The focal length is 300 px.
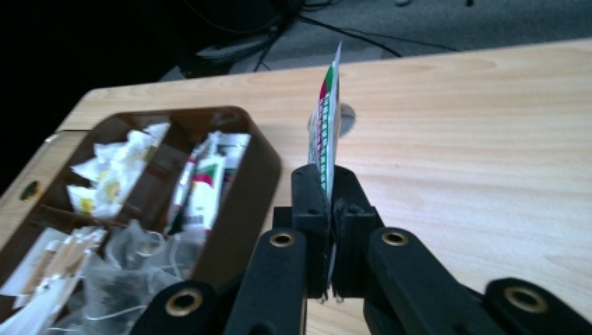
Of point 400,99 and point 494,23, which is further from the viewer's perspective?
point 494,23

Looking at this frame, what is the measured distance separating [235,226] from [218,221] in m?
0.021

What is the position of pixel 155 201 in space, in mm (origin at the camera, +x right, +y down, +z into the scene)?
(-146, 36, 316)

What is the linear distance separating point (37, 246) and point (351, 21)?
1483 mm

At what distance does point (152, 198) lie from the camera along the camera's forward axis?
0.313 meters

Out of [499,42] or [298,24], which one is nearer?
[499,42]

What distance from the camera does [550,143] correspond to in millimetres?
219

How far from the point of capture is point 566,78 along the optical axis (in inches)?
9.45

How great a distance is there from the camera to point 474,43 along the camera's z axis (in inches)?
42.97

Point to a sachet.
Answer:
(326, 122)

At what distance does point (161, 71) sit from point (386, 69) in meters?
1.579

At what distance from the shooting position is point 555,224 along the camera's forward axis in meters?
0.193

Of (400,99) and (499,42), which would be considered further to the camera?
(499,42)

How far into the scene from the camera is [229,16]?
1502 millimetres

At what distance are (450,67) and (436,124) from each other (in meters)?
0.070

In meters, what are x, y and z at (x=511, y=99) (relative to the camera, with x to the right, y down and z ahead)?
(0.179, -0.056, 0.249)

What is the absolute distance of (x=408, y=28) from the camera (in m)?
1.276

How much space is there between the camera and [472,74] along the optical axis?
27.6 cm
